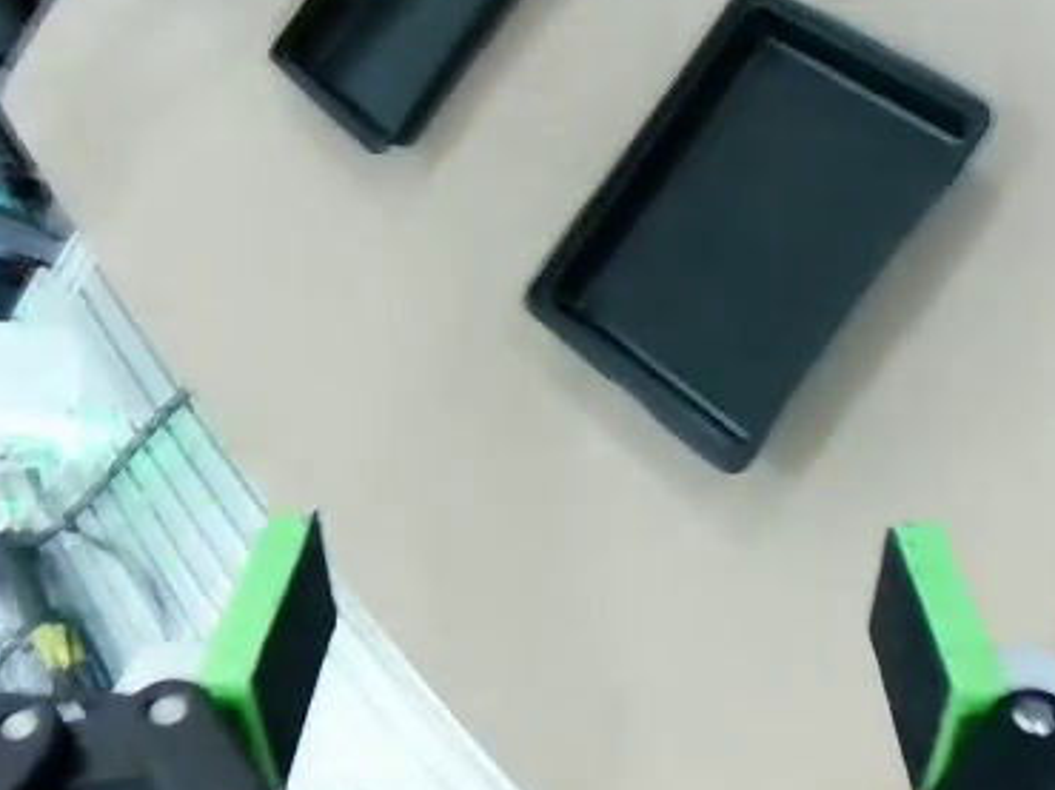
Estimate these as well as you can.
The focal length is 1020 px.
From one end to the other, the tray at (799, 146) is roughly 18.9 cm.
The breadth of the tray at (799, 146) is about 12.6 cm.
